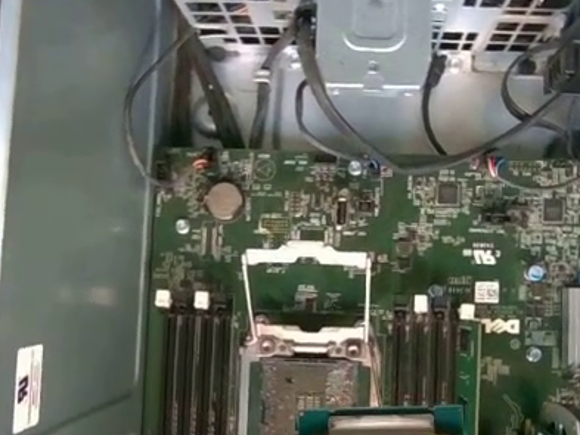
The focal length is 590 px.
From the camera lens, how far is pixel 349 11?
0.823 ft

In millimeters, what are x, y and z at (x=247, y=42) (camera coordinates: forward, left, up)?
(344, 24, 100)

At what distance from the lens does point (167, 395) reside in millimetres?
319

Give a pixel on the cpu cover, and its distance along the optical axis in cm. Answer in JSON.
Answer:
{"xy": [307, 254], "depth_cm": 32.2}

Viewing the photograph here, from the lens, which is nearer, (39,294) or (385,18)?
(39,294)

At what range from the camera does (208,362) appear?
0.320 meters

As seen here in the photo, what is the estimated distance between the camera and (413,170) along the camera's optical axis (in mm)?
310

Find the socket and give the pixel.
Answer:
[303, 401]

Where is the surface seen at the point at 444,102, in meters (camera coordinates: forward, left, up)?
(0.336, -0.090, 0.067)

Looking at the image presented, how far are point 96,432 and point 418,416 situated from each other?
17.7cm

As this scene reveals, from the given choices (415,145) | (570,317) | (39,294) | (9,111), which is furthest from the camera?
(415,145)

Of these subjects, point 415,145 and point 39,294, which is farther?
point 415,145

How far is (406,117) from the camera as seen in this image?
33.7cm

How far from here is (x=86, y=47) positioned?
0.260 metres

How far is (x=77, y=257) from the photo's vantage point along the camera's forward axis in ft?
0.845

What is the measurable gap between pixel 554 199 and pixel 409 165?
3.26 inches

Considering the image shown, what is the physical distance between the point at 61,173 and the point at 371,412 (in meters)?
0.158

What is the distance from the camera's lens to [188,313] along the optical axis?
321 mm

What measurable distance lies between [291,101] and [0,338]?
207 mm
